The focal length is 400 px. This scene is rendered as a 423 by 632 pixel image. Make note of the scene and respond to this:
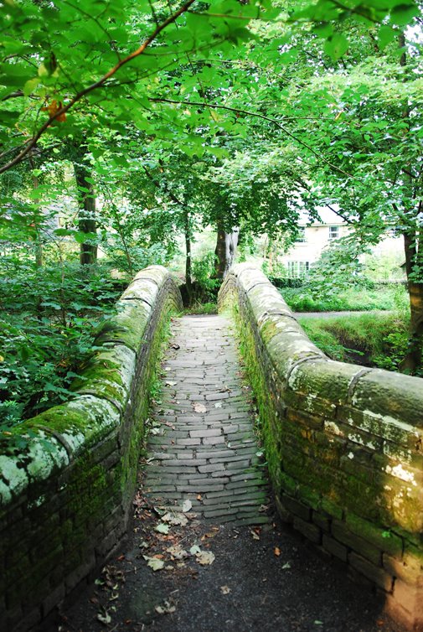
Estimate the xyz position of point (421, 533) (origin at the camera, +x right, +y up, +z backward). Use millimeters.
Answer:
(1269, -1312, -2410)

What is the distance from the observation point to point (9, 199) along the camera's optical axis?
241cm

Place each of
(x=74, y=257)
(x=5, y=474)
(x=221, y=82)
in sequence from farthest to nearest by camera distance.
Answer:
(x=74, y=257) > (x=221, y=82) > (x=5, y=474)

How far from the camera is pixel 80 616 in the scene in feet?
8.43

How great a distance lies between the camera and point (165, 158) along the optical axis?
245 inches

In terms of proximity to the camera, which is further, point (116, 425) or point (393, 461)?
point (116, 425)

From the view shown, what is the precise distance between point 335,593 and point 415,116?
20.8 ft

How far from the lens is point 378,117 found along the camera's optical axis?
6477 mm

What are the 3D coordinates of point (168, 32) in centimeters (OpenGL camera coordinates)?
(-18, 123, -173)

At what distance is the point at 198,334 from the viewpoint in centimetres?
800

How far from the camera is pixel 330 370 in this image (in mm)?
3043

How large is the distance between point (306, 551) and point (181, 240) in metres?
15.1

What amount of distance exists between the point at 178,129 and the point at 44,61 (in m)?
1.01

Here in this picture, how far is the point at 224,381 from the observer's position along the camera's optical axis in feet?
19.2

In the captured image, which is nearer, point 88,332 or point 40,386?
point 40,386

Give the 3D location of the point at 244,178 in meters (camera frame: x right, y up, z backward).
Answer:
(0.70, 2.94, -8.56)

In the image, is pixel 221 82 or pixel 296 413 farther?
pixel 296 413

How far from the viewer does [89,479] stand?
2.76m

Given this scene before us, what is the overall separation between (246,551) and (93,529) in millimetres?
1288

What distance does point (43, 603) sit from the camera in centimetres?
236

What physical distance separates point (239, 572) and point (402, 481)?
1.50m

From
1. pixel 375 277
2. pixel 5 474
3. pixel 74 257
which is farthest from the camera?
pixel 375 277

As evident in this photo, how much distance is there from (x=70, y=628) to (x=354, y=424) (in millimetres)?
2221
